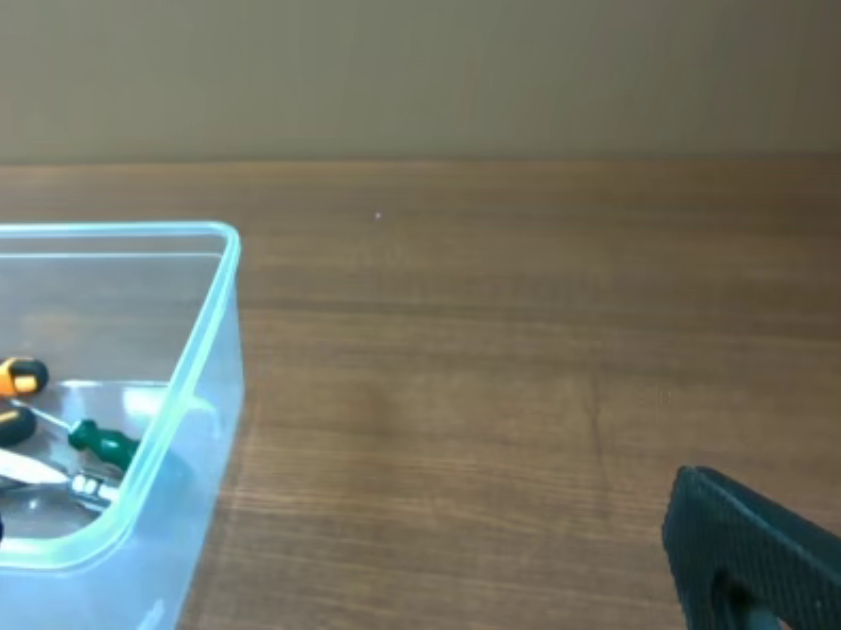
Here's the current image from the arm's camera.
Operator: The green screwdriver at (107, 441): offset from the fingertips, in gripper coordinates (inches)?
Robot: 4.3 inches to the left / 5.9 inches down / 7.3 inches forward
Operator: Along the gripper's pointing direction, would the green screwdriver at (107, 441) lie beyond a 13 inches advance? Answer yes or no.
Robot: no
